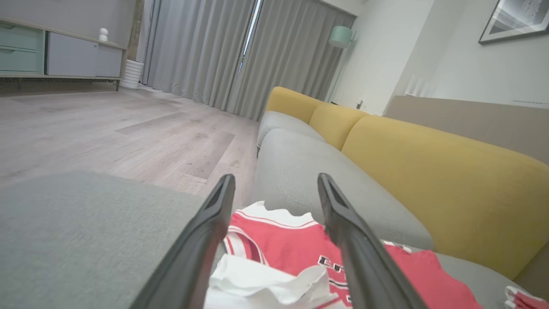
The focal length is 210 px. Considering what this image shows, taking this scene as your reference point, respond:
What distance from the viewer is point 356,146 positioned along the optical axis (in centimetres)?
146.0

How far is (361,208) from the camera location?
0.632m

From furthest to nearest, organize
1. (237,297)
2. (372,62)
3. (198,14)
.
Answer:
(198,14) → (372,62) → (237,297)

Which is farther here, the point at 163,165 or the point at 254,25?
the point at 254,25

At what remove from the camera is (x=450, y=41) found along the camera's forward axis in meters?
1.614

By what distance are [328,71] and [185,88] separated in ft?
7.823

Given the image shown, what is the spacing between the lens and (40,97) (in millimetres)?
1478

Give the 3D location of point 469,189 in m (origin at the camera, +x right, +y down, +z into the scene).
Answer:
(0.633, 0.084, 0.653)

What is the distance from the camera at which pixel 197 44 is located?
127.61 inches

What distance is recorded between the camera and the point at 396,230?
2.034 feet

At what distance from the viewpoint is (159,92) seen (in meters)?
3.127

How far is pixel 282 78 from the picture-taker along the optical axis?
3.466 metres

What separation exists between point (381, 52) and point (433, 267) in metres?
2.338

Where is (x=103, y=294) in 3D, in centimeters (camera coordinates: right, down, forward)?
(-15.1, 11.7, 17.8)

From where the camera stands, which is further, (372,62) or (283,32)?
(283,32)

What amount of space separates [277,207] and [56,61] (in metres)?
2.148

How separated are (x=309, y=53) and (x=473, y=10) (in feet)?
7.233

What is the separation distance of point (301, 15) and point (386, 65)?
193.9 cm

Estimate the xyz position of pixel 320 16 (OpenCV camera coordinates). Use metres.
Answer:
(0.726, -2.287, 3.210)

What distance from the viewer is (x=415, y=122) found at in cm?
141.0

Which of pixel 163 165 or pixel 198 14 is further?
pixel 198 14

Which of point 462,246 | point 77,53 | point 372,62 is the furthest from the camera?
point 372,62

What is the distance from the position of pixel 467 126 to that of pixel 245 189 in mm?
1233
